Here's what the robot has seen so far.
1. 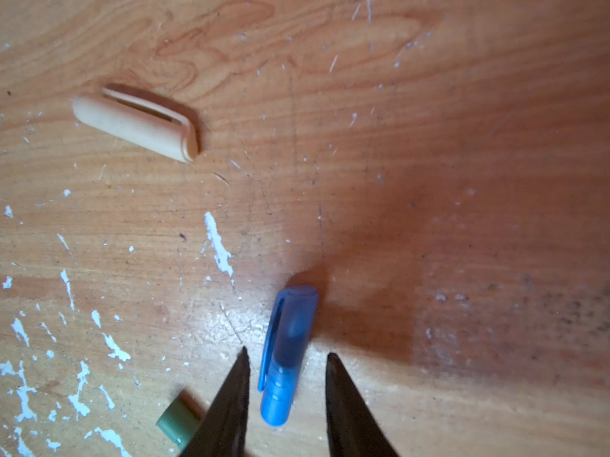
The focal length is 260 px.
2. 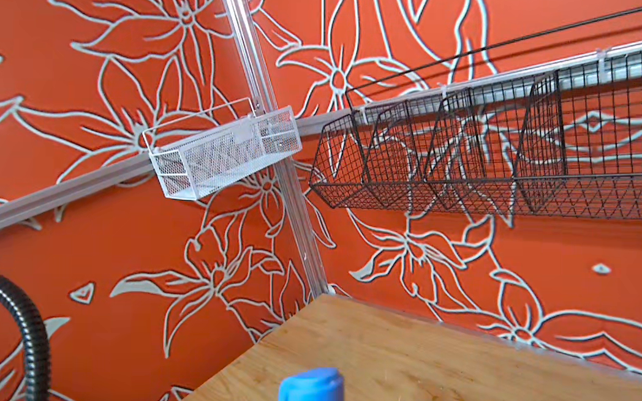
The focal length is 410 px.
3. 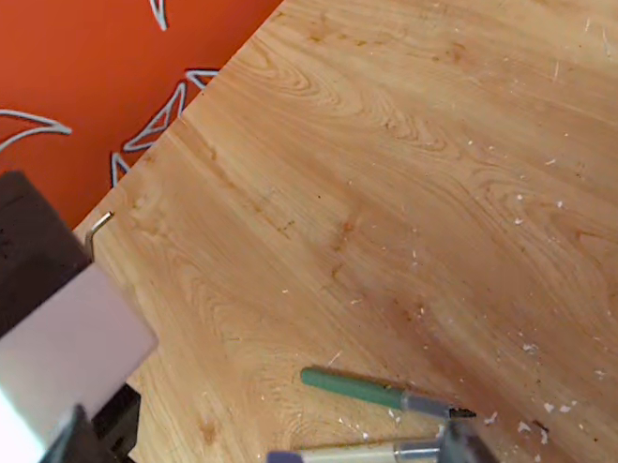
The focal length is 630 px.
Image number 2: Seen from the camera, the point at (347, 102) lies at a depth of 79 cm.
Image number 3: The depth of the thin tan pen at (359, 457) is 41 cm.
